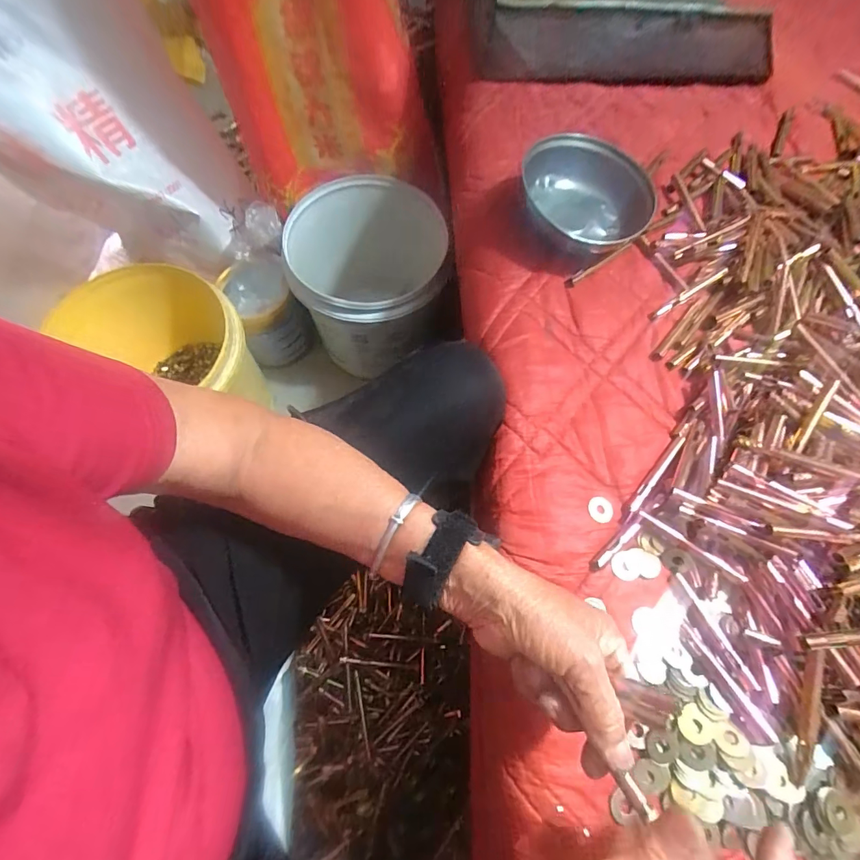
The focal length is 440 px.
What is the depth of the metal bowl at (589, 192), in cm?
45.8
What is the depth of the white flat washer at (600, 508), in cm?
37.4
